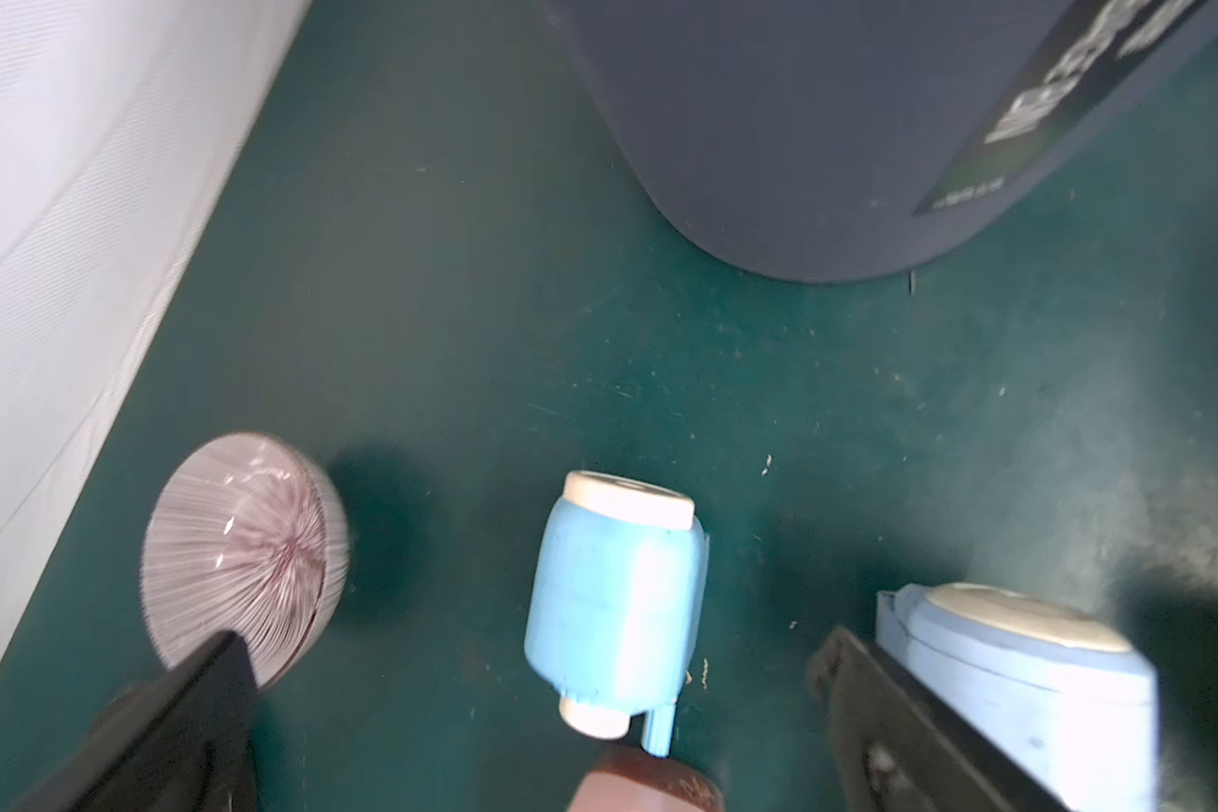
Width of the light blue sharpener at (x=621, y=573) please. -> 6.0 cm
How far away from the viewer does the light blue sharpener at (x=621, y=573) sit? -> 20.2 cm
